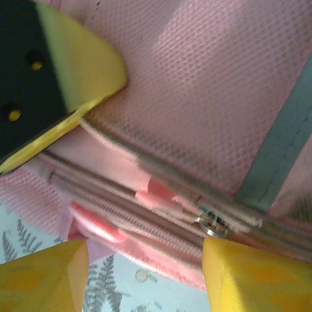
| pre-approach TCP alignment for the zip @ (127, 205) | Left 8 millimetres / up 3 millimetres. |
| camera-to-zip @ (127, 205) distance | 114 millimetres. |
